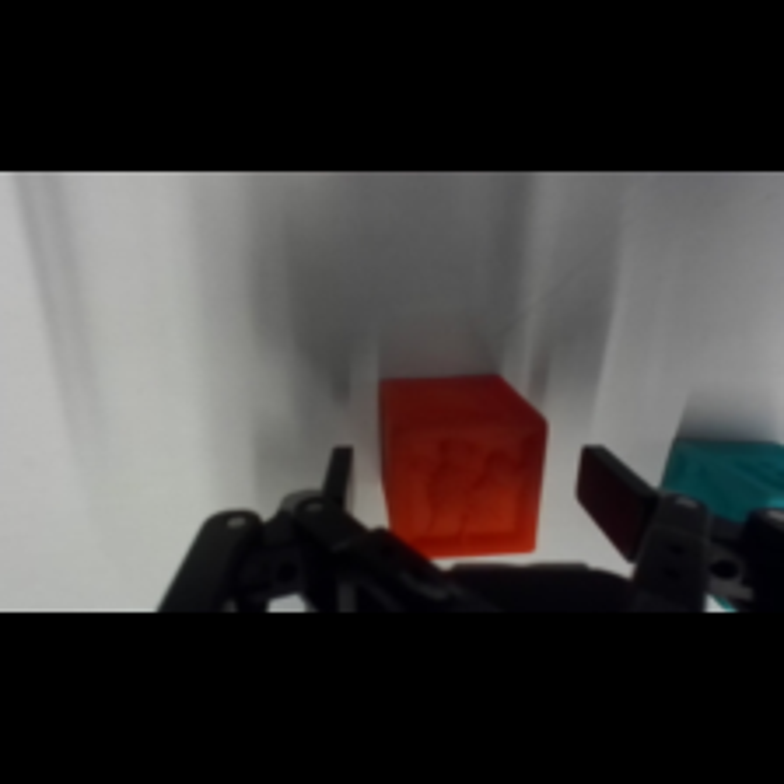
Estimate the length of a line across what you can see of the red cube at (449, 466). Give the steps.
Actual span: about 5.5 cm
Endpoints: (382, 470), (539, 462)
Span in the image = sqrt((539 - 382)^2 + (470 - 462)^2) = 157 px
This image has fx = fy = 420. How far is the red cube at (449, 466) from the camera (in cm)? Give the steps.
Distance = focal length * actual span / span in the image = 420 * 5.5 / 157 = 14.7 cm
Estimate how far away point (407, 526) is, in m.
0.15
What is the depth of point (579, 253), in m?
0.18
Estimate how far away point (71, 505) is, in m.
0.20
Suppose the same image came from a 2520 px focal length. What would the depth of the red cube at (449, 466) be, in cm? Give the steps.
Distance = focal length * actual span / span in the image = 2520 * 5.5 / 157 = 88.3 cm
